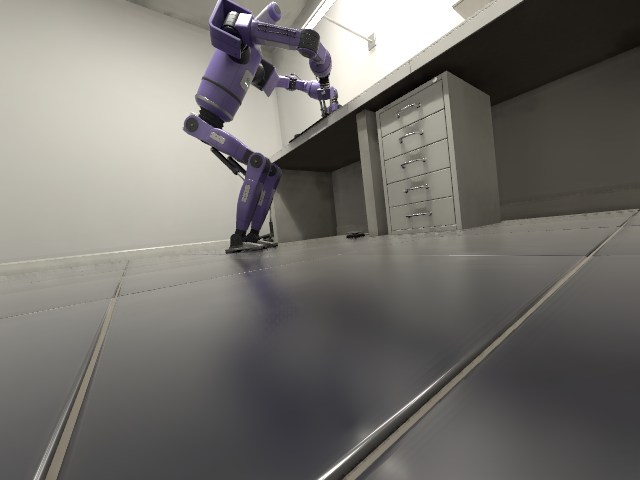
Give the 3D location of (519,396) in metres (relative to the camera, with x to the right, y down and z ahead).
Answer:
(0.060, 0.047, 0.076)

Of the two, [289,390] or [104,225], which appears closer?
[289,390]

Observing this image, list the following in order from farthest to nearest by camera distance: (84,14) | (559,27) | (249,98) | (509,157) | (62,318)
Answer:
(249,98) > (84,14) > (509,157) > (559,27) > (62,318)

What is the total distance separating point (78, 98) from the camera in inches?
90.92

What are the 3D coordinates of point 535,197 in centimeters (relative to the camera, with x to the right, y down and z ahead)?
(121.5, -24.0, 143.0)

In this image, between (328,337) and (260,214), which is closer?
(328,337)

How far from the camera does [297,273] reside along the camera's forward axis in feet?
1.217

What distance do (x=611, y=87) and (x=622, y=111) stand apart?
0.125m

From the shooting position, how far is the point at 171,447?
0.072m

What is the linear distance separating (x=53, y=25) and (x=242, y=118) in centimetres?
171.9

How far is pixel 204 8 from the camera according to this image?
8.979 feet

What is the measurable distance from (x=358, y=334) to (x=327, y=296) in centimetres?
8.7

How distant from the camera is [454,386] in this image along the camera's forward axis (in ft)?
0.277

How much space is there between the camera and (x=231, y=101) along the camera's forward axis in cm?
140.1

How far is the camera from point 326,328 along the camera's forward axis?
14.7 centimetres

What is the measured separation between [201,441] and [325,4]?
238.0 cm

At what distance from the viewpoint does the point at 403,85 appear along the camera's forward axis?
3.929 ft

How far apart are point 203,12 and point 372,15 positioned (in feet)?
6.327

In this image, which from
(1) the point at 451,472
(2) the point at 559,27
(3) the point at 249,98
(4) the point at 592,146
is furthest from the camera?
(3) the point at 249,98

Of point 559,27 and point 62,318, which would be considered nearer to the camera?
point 62,318

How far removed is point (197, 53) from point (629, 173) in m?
3.827

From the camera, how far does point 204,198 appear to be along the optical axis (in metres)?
2.913

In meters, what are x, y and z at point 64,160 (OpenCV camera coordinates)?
(-2.253, -0.701, 2.236)
